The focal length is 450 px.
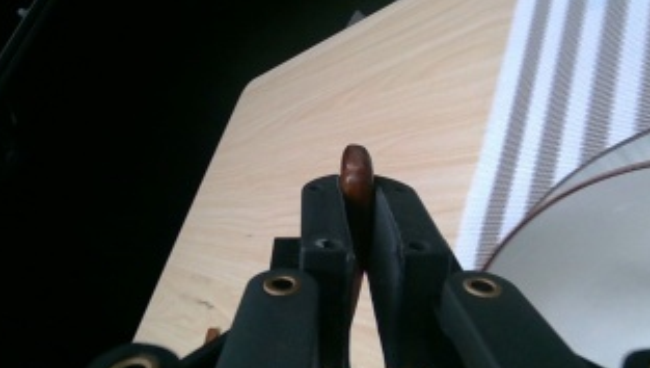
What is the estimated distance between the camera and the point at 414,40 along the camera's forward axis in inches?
15.54

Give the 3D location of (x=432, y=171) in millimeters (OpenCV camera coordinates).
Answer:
(72, -8, 303)

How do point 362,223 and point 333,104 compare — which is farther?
point 333,104

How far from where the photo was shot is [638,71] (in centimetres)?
22.4

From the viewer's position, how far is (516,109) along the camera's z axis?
10.74 inches

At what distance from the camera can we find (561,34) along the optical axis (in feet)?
0.89

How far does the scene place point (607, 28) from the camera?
9.77 inches

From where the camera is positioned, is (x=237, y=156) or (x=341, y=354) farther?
(x=237, y=156)

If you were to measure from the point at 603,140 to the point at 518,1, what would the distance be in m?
0.14

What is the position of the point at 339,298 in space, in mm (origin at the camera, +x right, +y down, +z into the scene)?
(2, 19, 76)

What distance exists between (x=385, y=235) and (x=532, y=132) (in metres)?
0.20

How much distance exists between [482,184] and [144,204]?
1.09 metres

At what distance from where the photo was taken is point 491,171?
266mm

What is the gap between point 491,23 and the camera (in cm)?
32.5

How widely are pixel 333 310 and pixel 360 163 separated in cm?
3.6

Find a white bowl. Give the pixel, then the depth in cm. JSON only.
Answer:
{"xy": [636, 273], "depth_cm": 14.4}

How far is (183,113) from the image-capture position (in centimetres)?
124.6

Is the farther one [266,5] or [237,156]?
[266,5]
